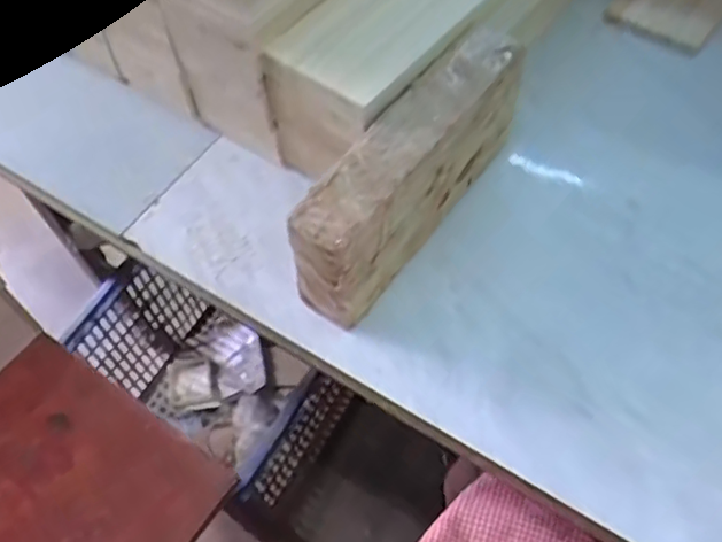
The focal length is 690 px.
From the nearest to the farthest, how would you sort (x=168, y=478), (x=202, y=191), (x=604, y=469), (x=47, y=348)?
(x=604, y=469)
(x=202, y=191)
(x=168, y=478)
(x=47, y=348)

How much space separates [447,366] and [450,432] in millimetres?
41

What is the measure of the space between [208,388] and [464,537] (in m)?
0.775

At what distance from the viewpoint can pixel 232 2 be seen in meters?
0.439

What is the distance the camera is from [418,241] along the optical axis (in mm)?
482

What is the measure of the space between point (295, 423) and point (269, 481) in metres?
0.089

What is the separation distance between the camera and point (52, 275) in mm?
1406

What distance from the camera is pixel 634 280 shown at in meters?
0.466

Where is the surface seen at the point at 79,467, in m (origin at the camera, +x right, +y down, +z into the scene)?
(-0.275, 0.192, 0.670)

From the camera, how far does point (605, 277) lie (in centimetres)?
47.0

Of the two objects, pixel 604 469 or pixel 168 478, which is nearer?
pixel 604 469

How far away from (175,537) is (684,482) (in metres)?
0.442

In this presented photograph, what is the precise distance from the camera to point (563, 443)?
0.409 meters

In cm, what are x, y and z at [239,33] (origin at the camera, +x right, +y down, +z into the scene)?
(-8.0, -15.6, 45.1)

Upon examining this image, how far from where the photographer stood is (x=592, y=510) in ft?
1.287

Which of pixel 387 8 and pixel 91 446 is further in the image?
pixel 91 446

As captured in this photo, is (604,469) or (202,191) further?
(202,191)

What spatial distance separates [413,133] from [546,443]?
203 mm

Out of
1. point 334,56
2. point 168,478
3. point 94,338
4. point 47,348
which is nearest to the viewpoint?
point 334,56

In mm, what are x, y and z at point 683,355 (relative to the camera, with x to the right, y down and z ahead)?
(206, 54, 437)

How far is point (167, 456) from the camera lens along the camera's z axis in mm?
668

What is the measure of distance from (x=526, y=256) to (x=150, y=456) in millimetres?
419

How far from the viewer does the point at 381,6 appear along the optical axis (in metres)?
0.486
